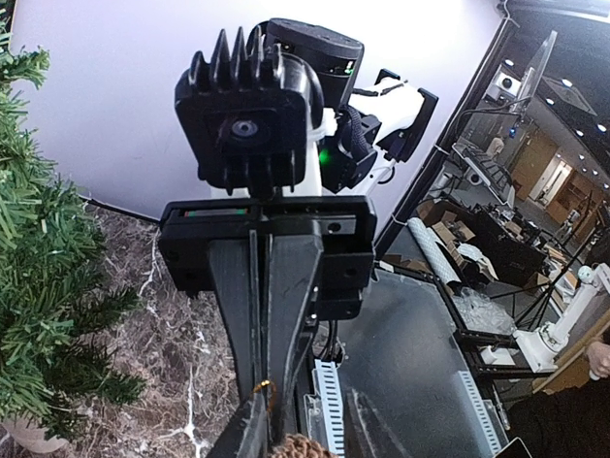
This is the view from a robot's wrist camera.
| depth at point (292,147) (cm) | 9.7 |
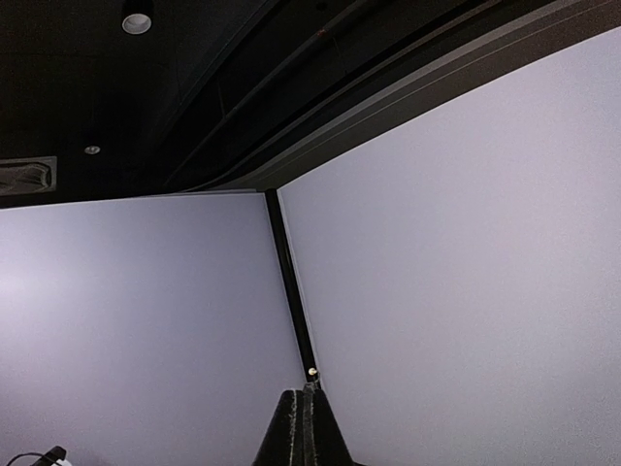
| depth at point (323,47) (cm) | 269.9 |
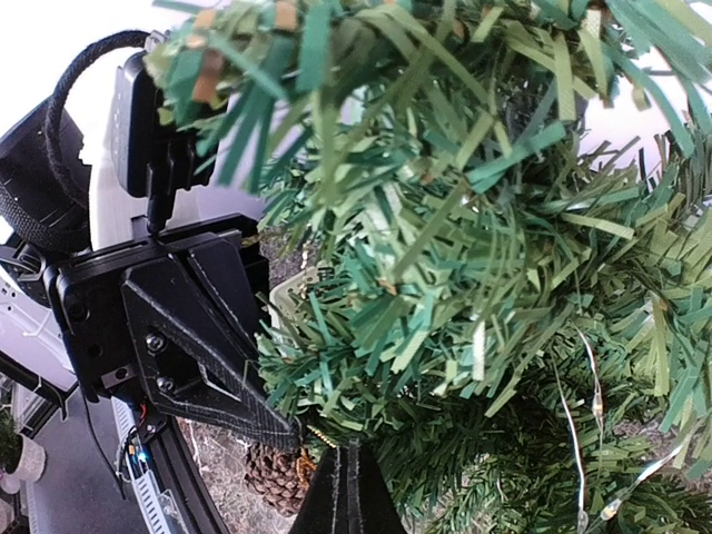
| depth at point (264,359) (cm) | 9.6 |
